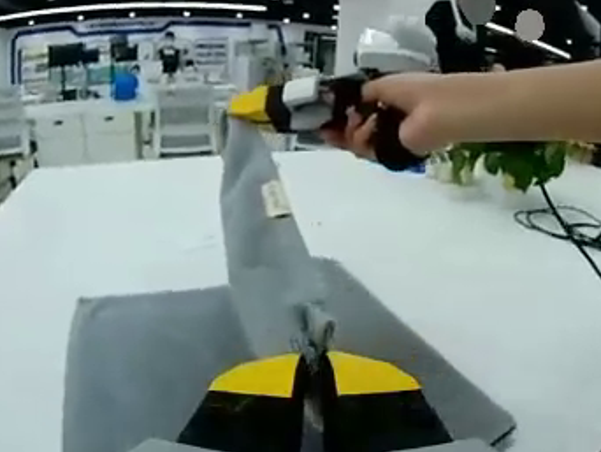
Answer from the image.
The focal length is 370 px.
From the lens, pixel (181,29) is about 532.1cm away.
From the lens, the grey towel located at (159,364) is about 34.9cm away.
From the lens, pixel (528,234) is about 68.6cm away.
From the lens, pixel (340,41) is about 385.2cm away.
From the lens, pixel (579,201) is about 90.9cm away.
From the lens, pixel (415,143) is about 26.6cm away.
